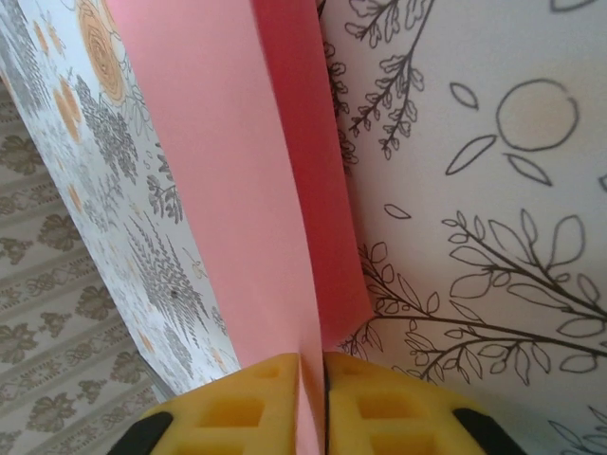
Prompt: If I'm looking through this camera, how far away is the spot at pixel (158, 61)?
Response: The spot at pixel (158, 61) sits about 0.115 m away.

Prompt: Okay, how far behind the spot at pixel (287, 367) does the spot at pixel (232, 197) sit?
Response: I'd say 0.032 m.

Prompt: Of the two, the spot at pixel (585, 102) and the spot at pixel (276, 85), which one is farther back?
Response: The spot at pixel (276, 85), it's more distant.

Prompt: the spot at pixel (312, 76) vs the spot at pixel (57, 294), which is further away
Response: The spot at pixel (57, 294) is more distant.

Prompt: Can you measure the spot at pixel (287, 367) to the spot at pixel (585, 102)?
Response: About 0.068 m apart.

